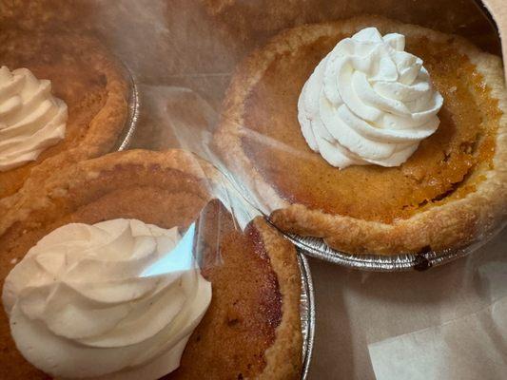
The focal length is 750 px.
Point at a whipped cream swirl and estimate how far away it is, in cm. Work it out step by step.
Position in the image: (368, 102)
Edge pixels: (309, 145), (421, 64)
Size in the image = √((421 - 309)² + (145 - 64)²) = 138 px
Real size ≈ 5.7 cm
Depth = focal length × real size / size in the image = 750 × 5.7 / 138 = 31.0 cm
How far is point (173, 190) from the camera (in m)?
0.29
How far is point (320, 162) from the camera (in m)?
0.32
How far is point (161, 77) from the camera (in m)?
0.32
